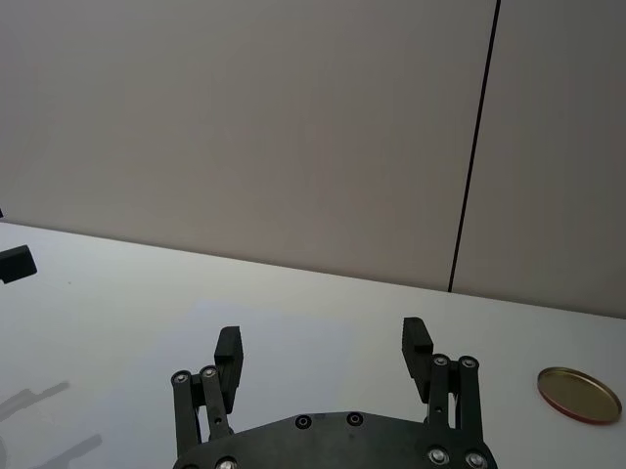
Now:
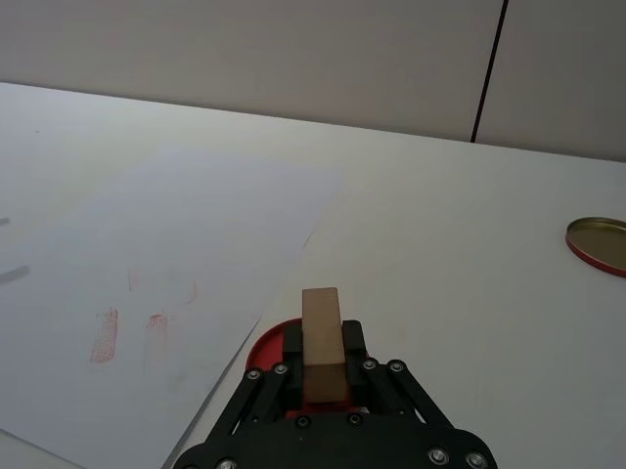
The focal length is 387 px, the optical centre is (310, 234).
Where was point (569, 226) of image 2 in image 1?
[539, 374]
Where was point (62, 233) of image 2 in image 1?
[116, 394]
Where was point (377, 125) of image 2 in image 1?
[370, 275]
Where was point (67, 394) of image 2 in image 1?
out of view
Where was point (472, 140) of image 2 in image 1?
[449, 289]
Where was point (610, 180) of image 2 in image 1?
[560, 328]
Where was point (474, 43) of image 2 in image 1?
[446, 220]
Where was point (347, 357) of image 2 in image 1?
out of view
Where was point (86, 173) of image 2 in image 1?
[125, 328]
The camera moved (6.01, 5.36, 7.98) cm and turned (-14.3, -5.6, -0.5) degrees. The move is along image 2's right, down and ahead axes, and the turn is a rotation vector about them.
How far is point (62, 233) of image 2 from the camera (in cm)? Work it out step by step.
Same point in image 1: (116, 394)
Lens distortion: small
Corrected for the turn = (116, 394) rotated by (14.3, 5.6, 0.5) degrees = (171, 284)
Disparity in x = 171 - 62 = 109 px
Pixels from centre = 171 - 310 = -139 px
Depth = (focal length · move right - pixels from centre · move ahead) / disparity = (387 · 6.01 - (-139) · 7.98) / 109 = (2325.87 - (-1109.22)) / 109 = 3435.09 / 109 = 31.5 cm
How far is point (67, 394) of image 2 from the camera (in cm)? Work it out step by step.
Same point in image 1: out of view, so can't triangulate
Depth by eye ≈ 20.1 cm
